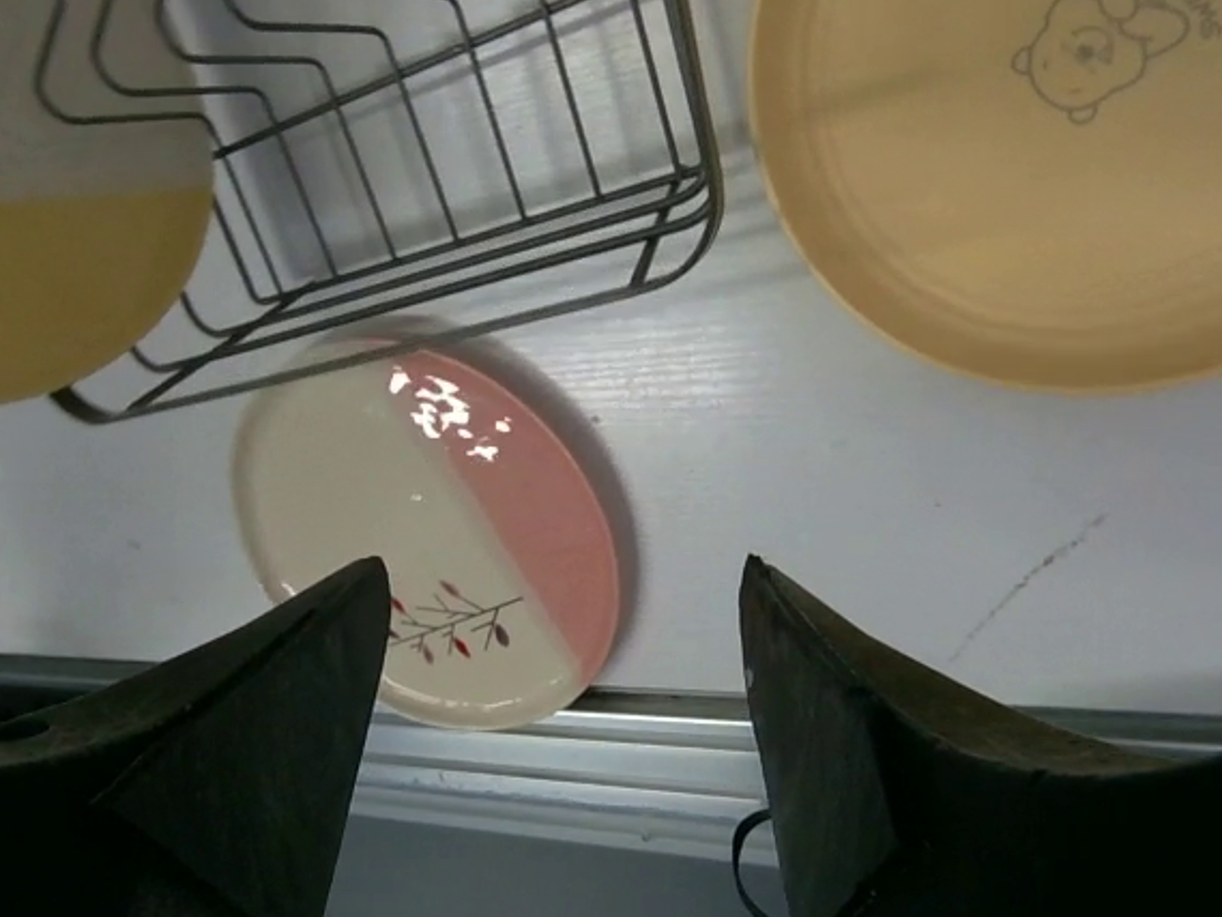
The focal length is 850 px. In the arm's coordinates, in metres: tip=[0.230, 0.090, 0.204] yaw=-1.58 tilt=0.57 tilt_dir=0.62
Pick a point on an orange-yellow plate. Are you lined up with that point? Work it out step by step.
Orange-yellow plate: at (1010, 157)
Where the gripper would land: (767, 326)
Gap right in the image ~ 0.072 m
Gap up in the image ~ 0.061 m
Image right, in the arm's axes = (cos(yaw), sin(yaw)) = (cos(-1.58), sin(-1.58)) = (-0.009, -1.000)
Image up, in the arm's axes = (-sin(yaw), cos(yaw)) = (1.000, -0.009)
Move = gap right * image right + gap up * image up = 0.072 * (-0.009, -1.000) + 0.061 * (1.000, -0.009) = (0.060, -0.073) m
New position = tip + move = (0.230, 0.090) + (0.060, -0.073) = (0.290, 0.017) m
Length of the move = sqrt(0.060**2 + (-0.073)**2) = 0.094 m
Lined up (within 0.02 m)? 0.094 >= 0.02, so no
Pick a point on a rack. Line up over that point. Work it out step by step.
Rack: at (460, 142)
Where the gripper would land: (767, 326)
Gap right in the image ~ -0.121 m
Gap up in the image ~ 0.063 m
Image right, in the arm's axes = (cos(yaw), sin(yaw)) = (cos(-1.58), sin(-1.58)) = (-0.009, -1.000)
Image up, in the arm's axes = (-sin(yaw), cos(yaw)) = (1.000, -0.009)
Move = gap right * image right + gap up * image up = -0.121 * (-0.009, -1.000) + 0.063 * (1.000, -0.009) = (0.064, 0.120) m
New position = tip + move = (0.230, 0.090) + (0.064, 0.120) = (0.294, 0.210) m
Length of the move = sqrt(0.064**2 + 0.120**2) = 0.136 m
Lined up already (within 0.02 m)? 0.136 >= 0.02, so no
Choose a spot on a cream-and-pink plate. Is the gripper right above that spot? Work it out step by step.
Cream-and-pink plate: at (409, 460)
Where the gripper would land: (767, 326)
Gap right in the image ~ -0.158 m
Gap up in the image ~ -0.075 m
Image right, in the arm's axes = (cos(yaw), sin(yaw)) = (cos(-1.58), sin(-1.58)) = (-0.009, -1.000)
Image up, in the arm's axes = (-sin(yaw), cos(yaw)) = (1.000, -0.009)
Move = gap right * image right + gap up * image up = -0.158 * (-0.009, -1.000) + (-0.075) * (1.000, -0.009) = (-0.074, 0.159) m
New position = tip + move = (0.230, 0.090) + (-0.074, 0.159) = (0.156, 0.249) m
Length of the move = sqrt((-0.074)**2 + 0.159**2) = 0.175 m
Lined up (within 0.02 m)? 0.175 >= 0.02, so no
